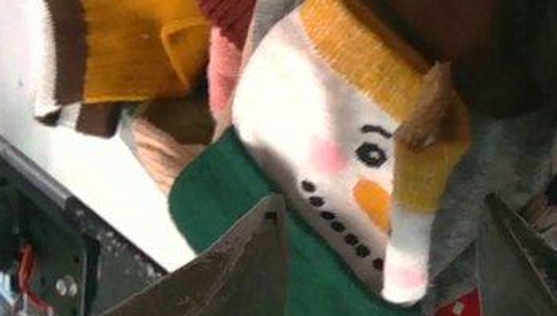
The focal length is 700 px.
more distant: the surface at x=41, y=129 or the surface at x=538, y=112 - the surface at x=41, y=129
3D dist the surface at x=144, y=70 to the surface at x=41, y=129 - 267 mm
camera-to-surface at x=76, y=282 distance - 467 mm
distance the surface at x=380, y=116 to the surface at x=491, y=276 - 54 mm
